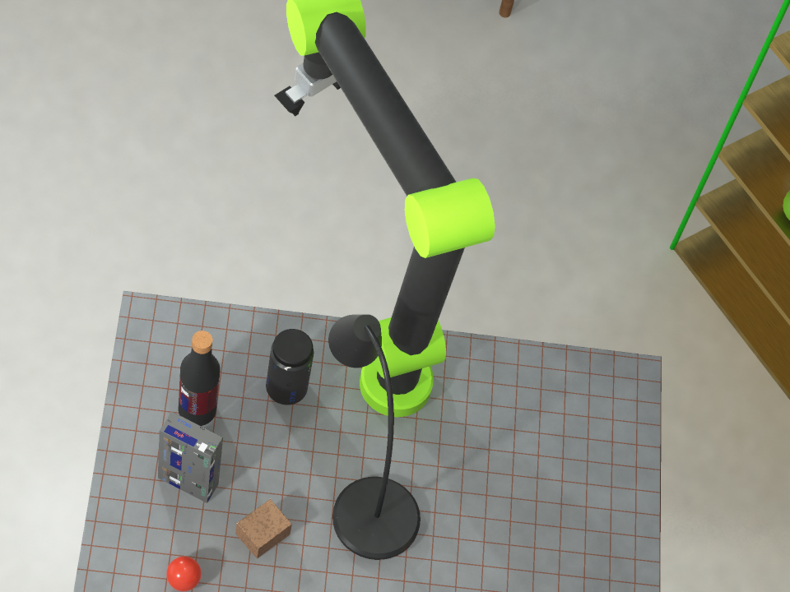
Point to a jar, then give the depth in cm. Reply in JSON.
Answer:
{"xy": [290, 367], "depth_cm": 301.1}

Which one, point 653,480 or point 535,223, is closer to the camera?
point 653,480

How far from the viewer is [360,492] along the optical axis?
3044 mm

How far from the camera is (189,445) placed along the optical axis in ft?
9.46

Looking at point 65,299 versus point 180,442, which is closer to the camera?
point 180,442

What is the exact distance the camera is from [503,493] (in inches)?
121.71

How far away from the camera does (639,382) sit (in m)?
3.22

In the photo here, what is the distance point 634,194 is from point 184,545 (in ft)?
5.90

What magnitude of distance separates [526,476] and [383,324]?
34.6 centimetres

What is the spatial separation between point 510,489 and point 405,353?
0.29m

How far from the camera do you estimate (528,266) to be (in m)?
4.32

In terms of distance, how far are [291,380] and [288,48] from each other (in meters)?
1.65

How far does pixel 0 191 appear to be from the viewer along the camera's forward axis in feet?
13.95

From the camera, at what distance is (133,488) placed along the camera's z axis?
302.2 cm

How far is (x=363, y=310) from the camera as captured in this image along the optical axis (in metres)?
4.21

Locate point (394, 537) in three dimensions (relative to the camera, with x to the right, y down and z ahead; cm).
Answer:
(-0.1, 36.9, 301.4)

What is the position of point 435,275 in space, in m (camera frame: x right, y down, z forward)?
(0.057, -0.028, 2.761)
